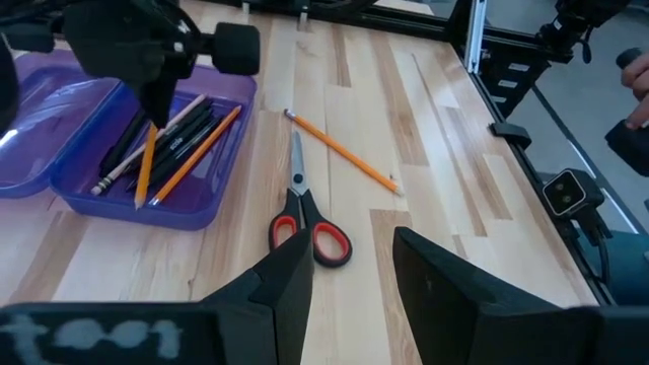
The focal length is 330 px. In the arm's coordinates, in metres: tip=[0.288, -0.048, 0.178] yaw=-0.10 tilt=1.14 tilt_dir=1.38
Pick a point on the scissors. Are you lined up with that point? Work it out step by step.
Scissors: at (298, 193)
Going straight down, the gripper lands: below the picture
Error right in the picture ≈ -0.009 m
Error up in the picture ≈ 0.173 m
Picture right, in the arm's axes = (cos(yaw), sin(yaw)) = (cos(-0.10), sin(-0.10)) = (0.995, -0.100)
Picture up, in the arm's axes = (-sin(yaw), cos(yaw)) = (0.100, 0.995)
Move = error right · picture right + error up · picture up = -0.009 · (0.995, -0.100) + 0.173 · (0.100, 0.995) = (0.008, 0.173) m
New position = tip + move = (0.288, -0.048) + (0.008, 0.173) = (0.296, 0.125) m
Distance to move = √(0.008² + 0.173²) = 0.173 m
Lined up (within 0.02 m)? 0.173 ≥ 0.02, so no
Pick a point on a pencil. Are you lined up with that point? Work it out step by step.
Pencil: at (296, 118)
Going straight down, the gripper lands: below the picture
Error right in the picture ≈ -0.021 m
Error up in the picture ≈ 0.296 m
Picture right, in the arm's axes = (cos(yaw), sin(yaw)) = (cos(-0.10), sin(-0.10)) = (0.995, -0.100)
Picture up, in the arm's axes = (-sin(yaw), cos(yaw)) = (0.100, 0.995)
Move = error right · picture right + error up · picture up = -0.021 · (0.995, -0.100) + 0.296 · (0.100, 0.995) = (0.009, 0.297) m
New position = tip + move = (0.288, -0.048) + (0.009, 0.297) = (0.297, 0.249) m
Distance to move = √(0.009² + 0.297²) = 0.297 m
Lined up (within 0.02 m)? 0.297 ≥ 0.02, so no
